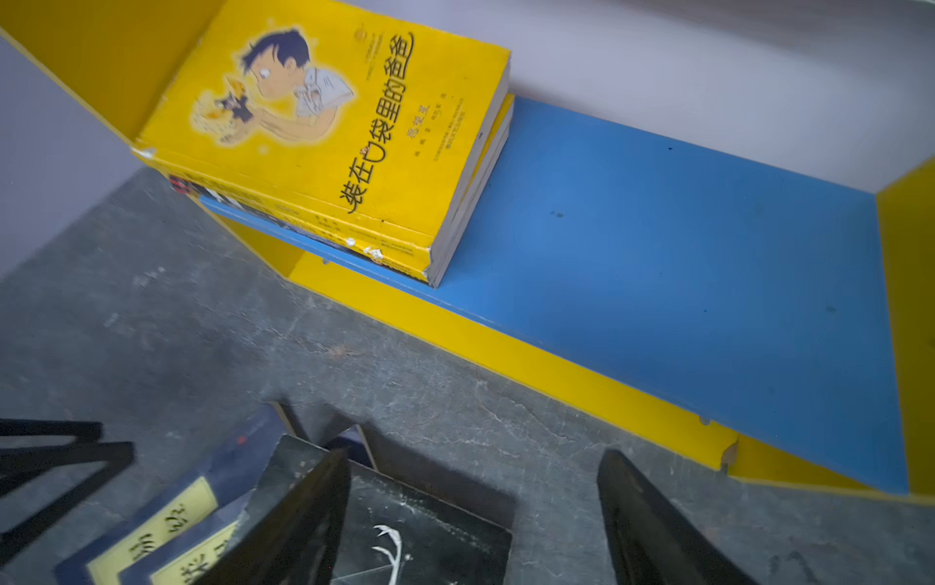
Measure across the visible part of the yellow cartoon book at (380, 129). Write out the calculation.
Actual size ≈ 21.7 cm
Endpoints: (192, 50), (483, 173)
Apparent size = sqrt((483 - 192)^2 + (173 - 50)^2) = 316 px
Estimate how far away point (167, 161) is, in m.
0.204
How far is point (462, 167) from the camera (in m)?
0.185
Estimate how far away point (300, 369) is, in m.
0.348
